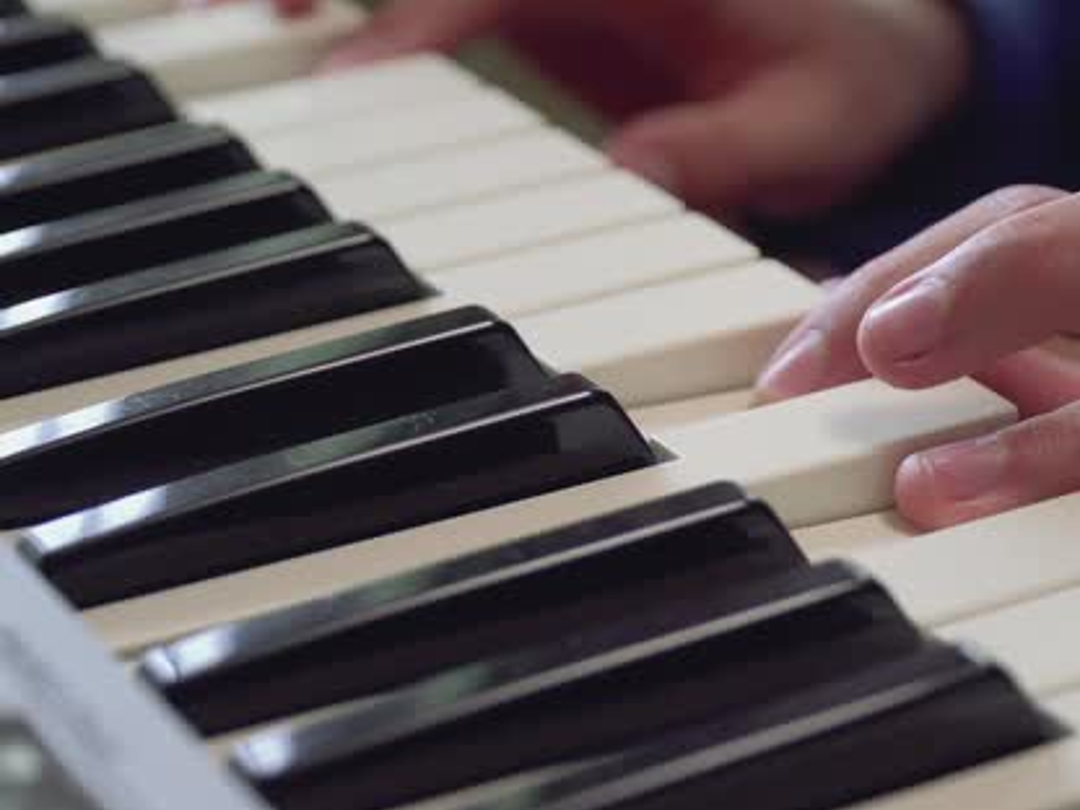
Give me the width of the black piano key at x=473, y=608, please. 1.2 centimetres.
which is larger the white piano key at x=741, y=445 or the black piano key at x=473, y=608 The white piano key.
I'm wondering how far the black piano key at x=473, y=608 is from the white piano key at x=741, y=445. 5.8 centimetres.
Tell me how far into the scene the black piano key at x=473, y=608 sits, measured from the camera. 42.4 centimetres.
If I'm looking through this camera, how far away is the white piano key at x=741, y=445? 46.9 centimetres.
